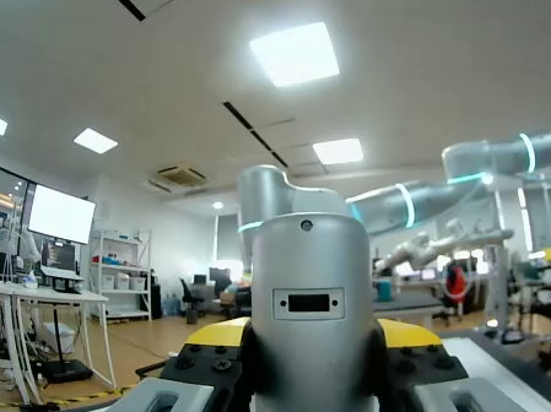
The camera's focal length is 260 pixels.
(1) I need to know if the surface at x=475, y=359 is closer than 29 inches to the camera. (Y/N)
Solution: Y.
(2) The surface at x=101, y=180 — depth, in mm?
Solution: 4121 millimeters.
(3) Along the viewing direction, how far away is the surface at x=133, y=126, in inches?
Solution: 111.9 inches.
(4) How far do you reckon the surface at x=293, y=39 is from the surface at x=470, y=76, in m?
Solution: 1.702 meters.
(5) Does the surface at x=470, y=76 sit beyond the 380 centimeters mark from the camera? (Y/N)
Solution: N.
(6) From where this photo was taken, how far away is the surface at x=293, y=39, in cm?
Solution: 166.4 centimeters.
